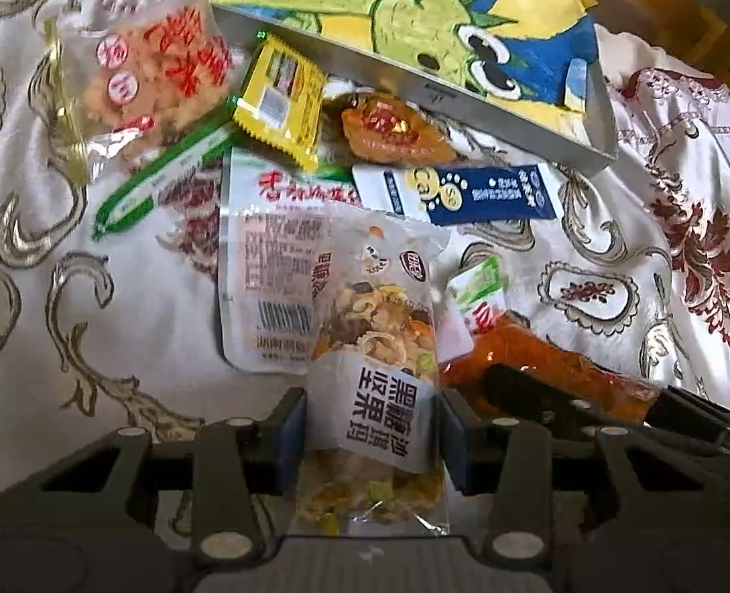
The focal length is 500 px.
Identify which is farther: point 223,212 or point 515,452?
point 223,212

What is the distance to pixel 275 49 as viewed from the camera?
0.275 meters

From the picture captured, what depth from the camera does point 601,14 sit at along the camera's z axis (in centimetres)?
50.5

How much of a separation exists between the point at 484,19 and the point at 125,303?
40.9cm

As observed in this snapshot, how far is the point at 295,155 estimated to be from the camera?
0.238 metres

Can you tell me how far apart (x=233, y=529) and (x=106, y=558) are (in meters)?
0.019

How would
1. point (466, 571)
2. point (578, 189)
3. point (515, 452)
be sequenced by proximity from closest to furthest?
point (466, 571) → point (515, 452) → point (578, 189)

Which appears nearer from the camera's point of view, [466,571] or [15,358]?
[466,571]

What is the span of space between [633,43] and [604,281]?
0.369 m

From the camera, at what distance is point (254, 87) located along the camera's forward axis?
232mm

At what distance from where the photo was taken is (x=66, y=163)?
196 millimetres

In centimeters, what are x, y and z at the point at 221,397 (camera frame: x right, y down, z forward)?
(-5.6, 3.9, 18.5)

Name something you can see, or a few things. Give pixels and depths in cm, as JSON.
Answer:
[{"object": "white label", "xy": [372, 408], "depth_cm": 13.4}]

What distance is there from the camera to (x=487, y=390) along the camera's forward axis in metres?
0.202

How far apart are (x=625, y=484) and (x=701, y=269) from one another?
37.3cm

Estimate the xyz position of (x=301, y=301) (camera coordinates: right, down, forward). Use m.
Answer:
(-0.029, 0.003, 0.226)

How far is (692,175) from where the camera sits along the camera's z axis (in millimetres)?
391

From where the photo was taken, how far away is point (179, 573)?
0.054 meters
